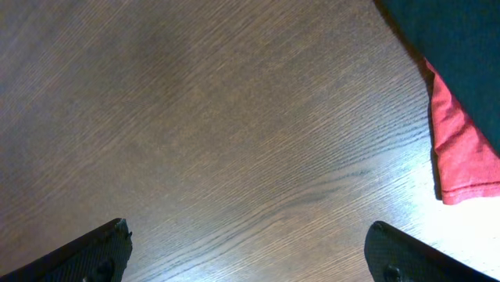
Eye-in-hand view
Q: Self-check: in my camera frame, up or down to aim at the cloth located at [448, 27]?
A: Up
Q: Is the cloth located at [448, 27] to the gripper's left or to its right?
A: Right
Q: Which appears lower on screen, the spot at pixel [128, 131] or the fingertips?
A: The fingertips
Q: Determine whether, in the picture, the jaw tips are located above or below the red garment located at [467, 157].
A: Below
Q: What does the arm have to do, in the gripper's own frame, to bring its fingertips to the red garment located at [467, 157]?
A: 7.7 in right, 1.5 in down and 5.1 in forward
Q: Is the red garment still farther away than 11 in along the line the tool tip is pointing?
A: No
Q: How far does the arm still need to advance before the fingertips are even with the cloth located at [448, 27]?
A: 5.9 in
